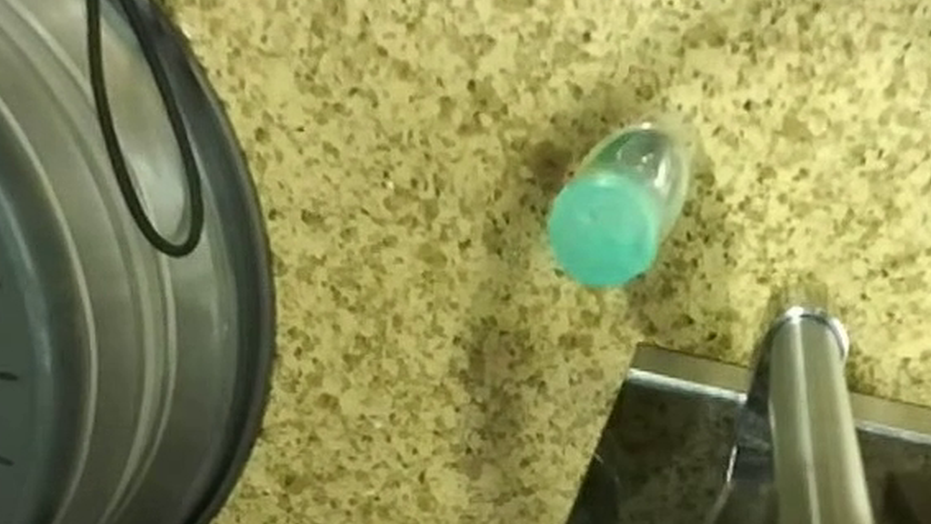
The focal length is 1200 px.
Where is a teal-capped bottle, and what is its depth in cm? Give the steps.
Pixel: (628, 189)
Edge pixels: (575, 172), (672, 227)
Size in pixels = √((672 - 575)² + (227 - 172)²) = 112 px
Actual size ≈ 2.3 cm
Distance from the camera = focal length · actual size / size in pixels = 1200 · 2.3 / 112 = 24.6 cm
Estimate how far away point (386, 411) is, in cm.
39.5
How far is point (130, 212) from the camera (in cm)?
33.0
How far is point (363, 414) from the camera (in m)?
0.397
